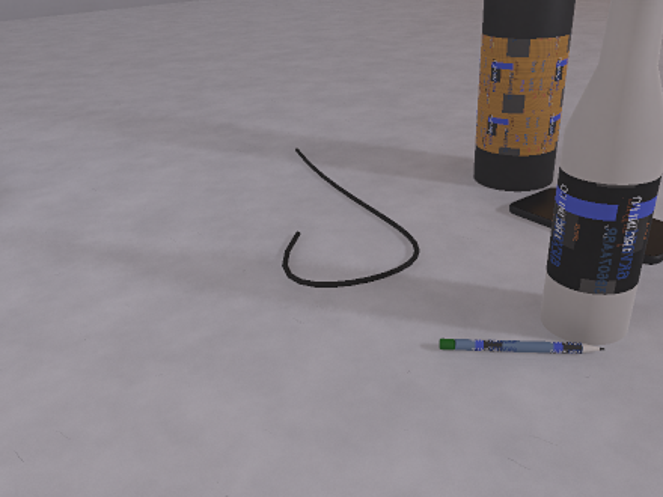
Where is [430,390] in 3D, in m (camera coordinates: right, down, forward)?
(0.062, 0.089, 0.374)

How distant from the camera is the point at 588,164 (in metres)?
0.358

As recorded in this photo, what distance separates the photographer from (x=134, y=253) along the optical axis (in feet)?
1.875

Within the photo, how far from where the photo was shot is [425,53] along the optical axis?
1.434 m

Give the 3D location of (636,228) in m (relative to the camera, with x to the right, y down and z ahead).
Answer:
(0.187, -0.012, 0.367)

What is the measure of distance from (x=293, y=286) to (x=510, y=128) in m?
0.295

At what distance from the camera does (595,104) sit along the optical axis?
0.351m

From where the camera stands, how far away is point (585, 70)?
119.1cm

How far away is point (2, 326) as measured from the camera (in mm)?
472

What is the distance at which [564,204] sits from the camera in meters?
0.382

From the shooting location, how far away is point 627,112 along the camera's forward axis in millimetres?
341

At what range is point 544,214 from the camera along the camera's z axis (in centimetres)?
57.9

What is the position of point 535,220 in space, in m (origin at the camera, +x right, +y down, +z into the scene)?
(0.196, -0.026, 0.580)

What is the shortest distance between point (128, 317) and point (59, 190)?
1.082ft
